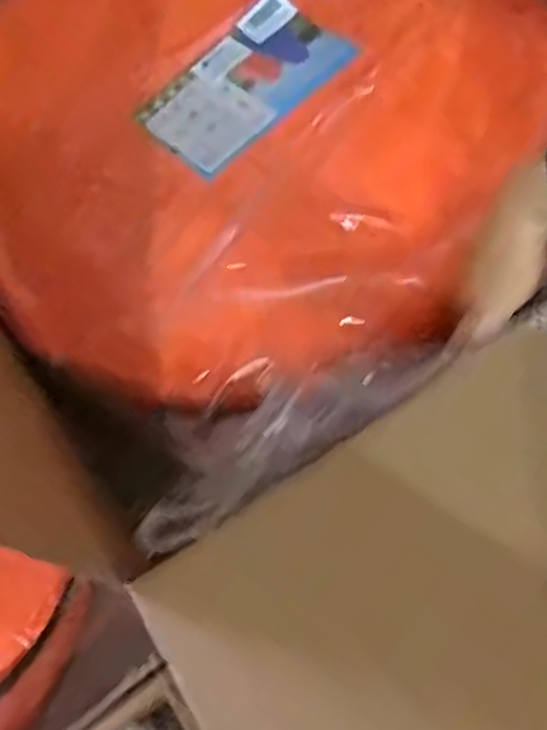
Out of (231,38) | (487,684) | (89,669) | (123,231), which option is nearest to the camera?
(487,684)

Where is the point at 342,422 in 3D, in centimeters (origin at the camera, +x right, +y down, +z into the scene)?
(4.3, 3.5, 47.3)

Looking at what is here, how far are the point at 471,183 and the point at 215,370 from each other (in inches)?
9.94

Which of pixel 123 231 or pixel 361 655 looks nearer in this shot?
pixel 361 655

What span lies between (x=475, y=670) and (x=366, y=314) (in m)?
0.239

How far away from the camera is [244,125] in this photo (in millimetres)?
619

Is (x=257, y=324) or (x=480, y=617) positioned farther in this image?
(x=257, y=324)

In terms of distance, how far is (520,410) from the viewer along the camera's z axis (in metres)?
0.624

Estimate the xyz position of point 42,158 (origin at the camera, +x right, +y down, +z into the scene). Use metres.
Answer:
(-0.194, -0.175, 0.653)

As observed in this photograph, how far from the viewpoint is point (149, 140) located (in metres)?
0.639

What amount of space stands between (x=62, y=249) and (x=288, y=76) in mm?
231

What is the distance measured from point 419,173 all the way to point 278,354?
187 mm

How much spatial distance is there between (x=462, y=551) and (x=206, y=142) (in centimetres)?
39.0

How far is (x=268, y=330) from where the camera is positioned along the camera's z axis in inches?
21.16

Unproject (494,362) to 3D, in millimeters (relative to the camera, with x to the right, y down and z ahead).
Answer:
(183, -2, 620)

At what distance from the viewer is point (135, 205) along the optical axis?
0.612 m

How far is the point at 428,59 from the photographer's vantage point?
1.915 feet

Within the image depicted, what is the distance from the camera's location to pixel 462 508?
25.60 inches

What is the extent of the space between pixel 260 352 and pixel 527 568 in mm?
228

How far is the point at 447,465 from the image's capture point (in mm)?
653

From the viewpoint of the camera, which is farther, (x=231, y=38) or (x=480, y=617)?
(x=231, y=38)

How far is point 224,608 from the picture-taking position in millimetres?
396

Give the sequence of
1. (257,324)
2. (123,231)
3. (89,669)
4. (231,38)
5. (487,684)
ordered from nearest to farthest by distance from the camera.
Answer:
(487,684)
(257,324)
(123,231)
(231,38)
(89,669)
